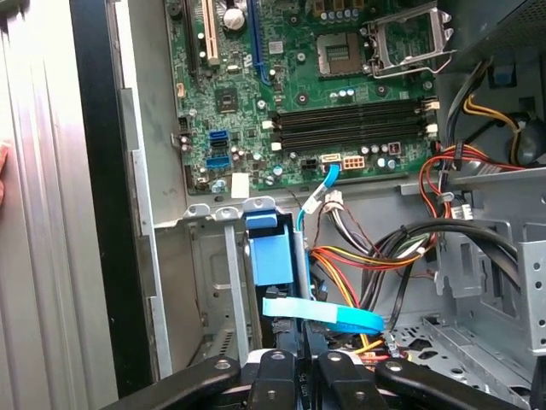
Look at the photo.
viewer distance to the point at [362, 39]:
31.9 centimetres
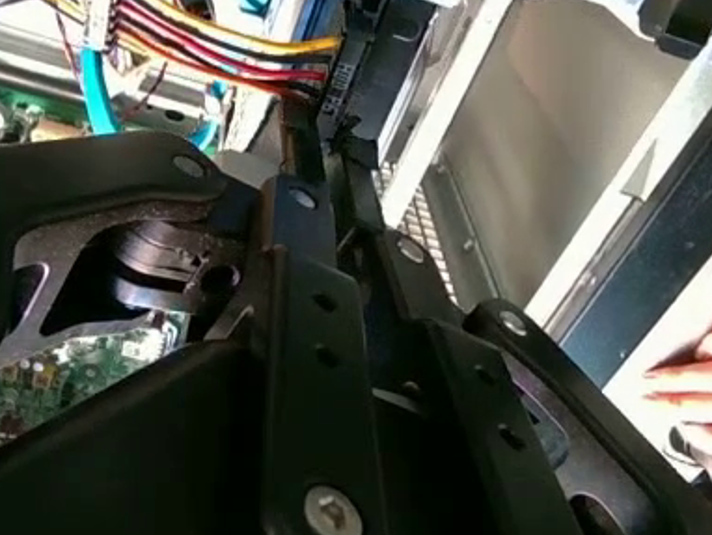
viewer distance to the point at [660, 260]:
17.0 centimetres
